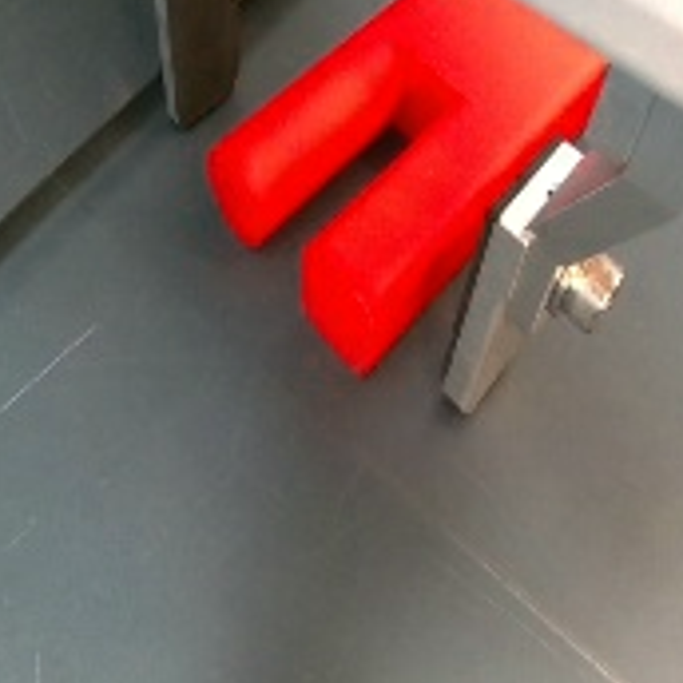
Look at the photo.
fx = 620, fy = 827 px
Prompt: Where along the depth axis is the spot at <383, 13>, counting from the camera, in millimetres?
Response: 161 millimetres.

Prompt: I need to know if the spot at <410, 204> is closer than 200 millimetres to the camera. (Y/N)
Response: Y.

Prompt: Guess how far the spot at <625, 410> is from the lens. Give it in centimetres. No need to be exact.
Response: 14 centimetres.

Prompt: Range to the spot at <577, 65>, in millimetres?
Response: 155 millimetres.

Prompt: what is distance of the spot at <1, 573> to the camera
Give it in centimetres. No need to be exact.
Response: 11 centimetres.

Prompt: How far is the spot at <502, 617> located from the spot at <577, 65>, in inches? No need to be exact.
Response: 4 inches.

